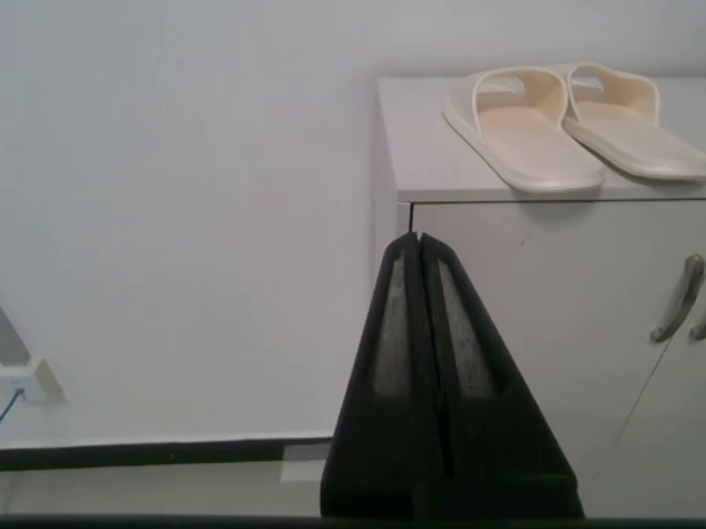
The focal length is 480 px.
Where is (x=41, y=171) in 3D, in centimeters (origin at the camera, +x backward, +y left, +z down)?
(-57.2, 35.9, -10.8)

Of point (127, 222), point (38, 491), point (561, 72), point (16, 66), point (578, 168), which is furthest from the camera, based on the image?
point (38, 491)

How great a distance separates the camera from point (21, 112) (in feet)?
1.756

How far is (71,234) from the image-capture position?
61.9 centimetres

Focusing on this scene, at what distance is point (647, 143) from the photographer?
12.73 inches

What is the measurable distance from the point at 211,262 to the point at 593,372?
0.477m

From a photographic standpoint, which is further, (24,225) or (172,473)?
(172,473)

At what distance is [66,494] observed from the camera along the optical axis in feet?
2.816

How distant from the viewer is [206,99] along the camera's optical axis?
532 millimetres

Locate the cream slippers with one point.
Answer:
[580,125]

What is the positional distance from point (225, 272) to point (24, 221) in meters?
0.245

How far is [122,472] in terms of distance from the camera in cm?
88.5

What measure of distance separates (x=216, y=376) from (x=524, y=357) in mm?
532

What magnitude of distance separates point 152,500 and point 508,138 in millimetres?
856

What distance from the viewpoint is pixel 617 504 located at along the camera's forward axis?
0.575 m

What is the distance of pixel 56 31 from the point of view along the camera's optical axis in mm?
493

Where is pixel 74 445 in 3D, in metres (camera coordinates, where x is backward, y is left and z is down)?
(-0.856, 0.486, 0.318)

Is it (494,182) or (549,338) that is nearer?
(494,182)
